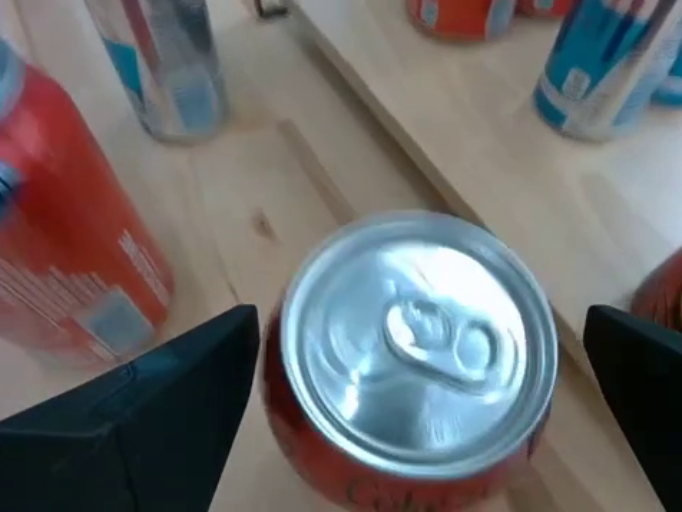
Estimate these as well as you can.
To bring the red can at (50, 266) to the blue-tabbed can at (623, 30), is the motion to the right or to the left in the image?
right
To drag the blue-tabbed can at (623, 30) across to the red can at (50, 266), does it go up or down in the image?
down
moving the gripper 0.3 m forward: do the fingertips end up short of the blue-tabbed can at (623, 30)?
no
